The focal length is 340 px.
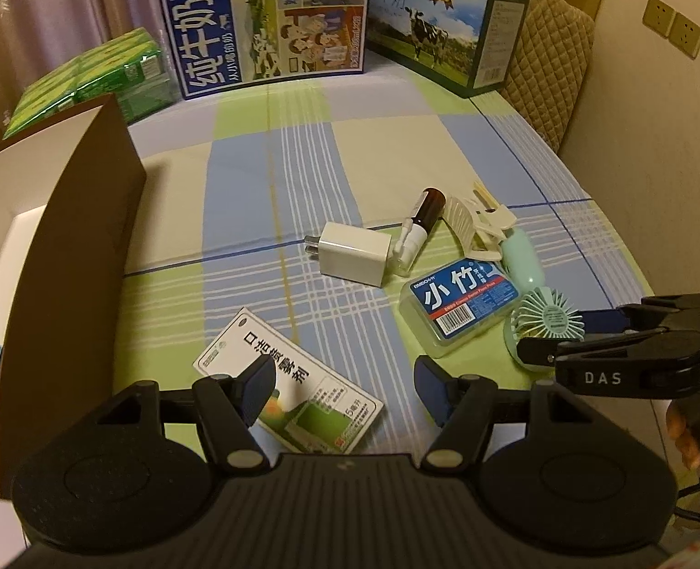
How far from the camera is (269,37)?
0.366 m

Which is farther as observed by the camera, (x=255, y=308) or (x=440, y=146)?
(x=440, y=146)

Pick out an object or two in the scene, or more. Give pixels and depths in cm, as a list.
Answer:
- blue milk carton box (262,34): 35.9 cm
- dark green cow-print box (445,37): 38.1 cm

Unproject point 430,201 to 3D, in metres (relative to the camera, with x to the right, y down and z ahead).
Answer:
(0.071, -0.073, 0.290)

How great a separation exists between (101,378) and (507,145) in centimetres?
50.3

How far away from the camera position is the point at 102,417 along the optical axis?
0.220ft

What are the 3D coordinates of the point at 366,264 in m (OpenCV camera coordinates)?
(0.012, -0.015, 0.247)

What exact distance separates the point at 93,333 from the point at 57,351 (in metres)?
0.050

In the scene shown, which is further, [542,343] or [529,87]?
[529,87]

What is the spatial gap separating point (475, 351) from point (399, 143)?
0.248m

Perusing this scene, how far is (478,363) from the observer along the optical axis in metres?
0.240

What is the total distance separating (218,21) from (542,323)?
0.496 metres

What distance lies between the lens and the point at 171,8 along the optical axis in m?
0.277

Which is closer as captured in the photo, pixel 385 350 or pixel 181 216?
pixel 385 350

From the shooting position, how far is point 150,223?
29.4 cm

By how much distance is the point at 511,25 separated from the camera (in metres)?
0.351

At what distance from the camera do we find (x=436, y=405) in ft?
0.370

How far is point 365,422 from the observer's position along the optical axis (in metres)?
0.187
